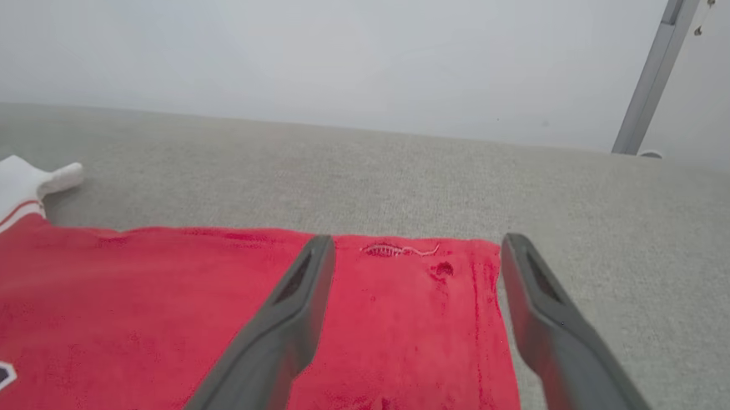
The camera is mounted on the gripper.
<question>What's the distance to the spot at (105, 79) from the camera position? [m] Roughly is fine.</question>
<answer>It's roughly 0.62 metres from the lens.</answer>
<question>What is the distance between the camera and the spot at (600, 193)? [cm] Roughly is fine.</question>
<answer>About 32 centimetres.</answer>
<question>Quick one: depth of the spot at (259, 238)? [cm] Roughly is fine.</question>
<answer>Looks like 27 centimetres.</answer>
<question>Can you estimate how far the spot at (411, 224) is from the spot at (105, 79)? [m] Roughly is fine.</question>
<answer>0.57 metres</answer>
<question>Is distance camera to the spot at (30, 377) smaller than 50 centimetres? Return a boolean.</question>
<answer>true</answer>
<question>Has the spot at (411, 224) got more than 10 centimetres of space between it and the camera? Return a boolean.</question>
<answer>true</answer>
